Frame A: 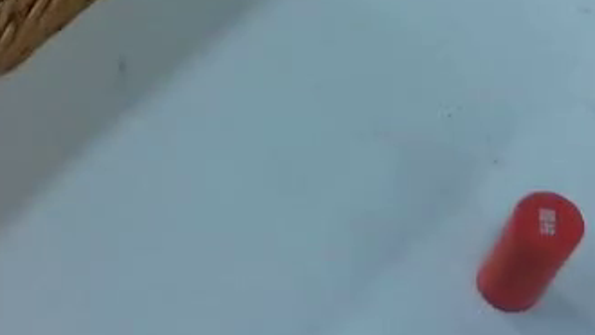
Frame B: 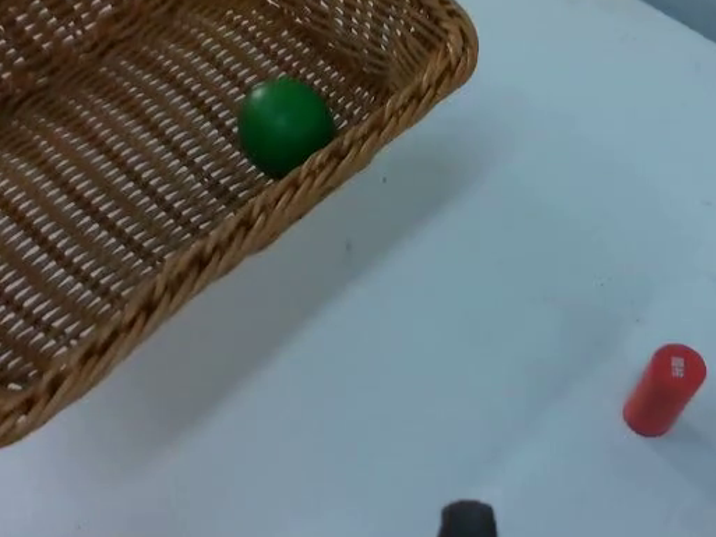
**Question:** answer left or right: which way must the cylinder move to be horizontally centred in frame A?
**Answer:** left

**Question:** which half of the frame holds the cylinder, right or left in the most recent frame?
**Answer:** right

